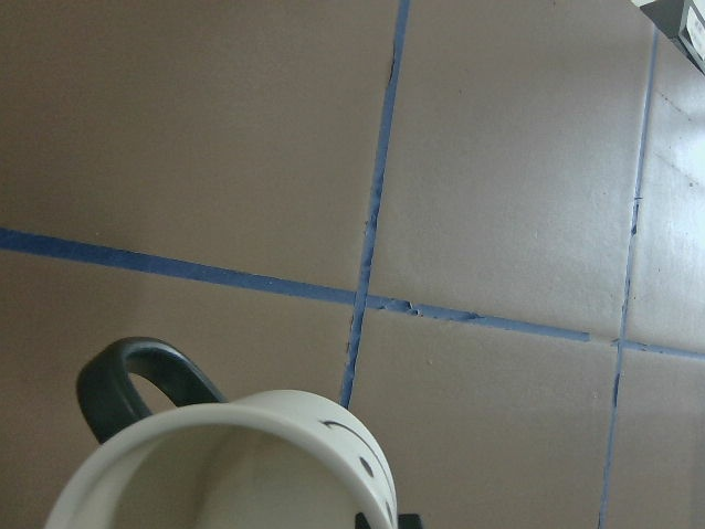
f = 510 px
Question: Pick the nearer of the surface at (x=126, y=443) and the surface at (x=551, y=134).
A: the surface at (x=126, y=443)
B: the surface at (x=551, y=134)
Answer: A

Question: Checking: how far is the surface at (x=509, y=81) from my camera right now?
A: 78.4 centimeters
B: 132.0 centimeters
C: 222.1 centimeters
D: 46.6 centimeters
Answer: D

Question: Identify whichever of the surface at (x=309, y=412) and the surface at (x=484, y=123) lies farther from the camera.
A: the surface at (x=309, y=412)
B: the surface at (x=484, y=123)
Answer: B

